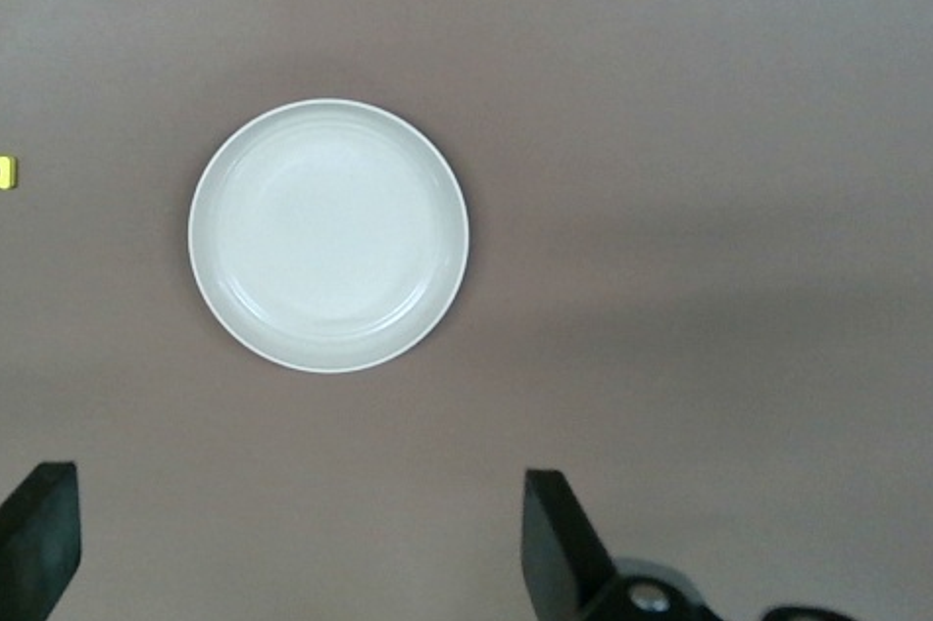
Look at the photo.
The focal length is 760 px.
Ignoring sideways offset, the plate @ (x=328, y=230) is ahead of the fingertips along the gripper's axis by 15.6 inches.
